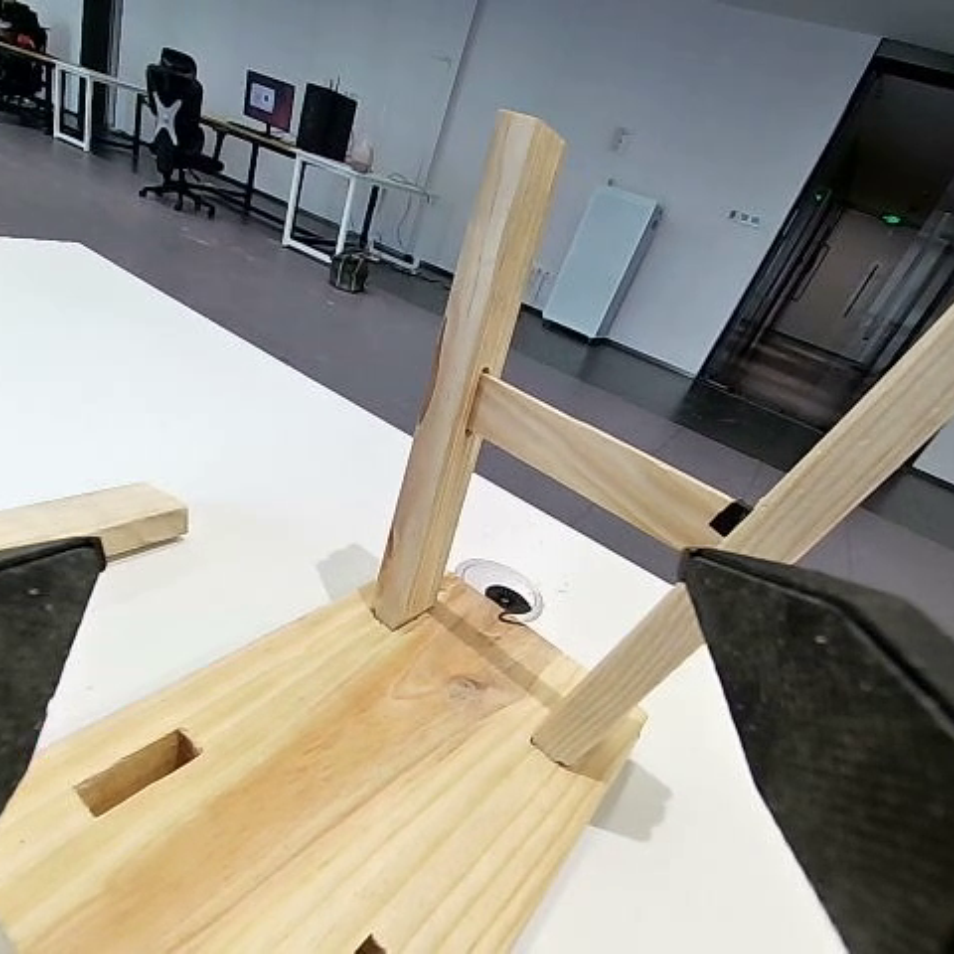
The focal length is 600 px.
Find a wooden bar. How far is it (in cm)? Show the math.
Location: (503, 237)
Opposite edges: (395, 626), (535, 120)
Size in the image = sqrt((535 - 395)^2 + (626 - 120)^2) = 525 px
True size: about 21.1 cm
Depth = focal length * true size / size in the image = 600 * 21.1 / 525 = 24.1 cm
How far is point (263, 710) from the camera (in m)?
0.223
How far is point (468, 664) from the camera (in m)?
0.281
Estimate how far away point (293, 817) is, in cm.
19.2
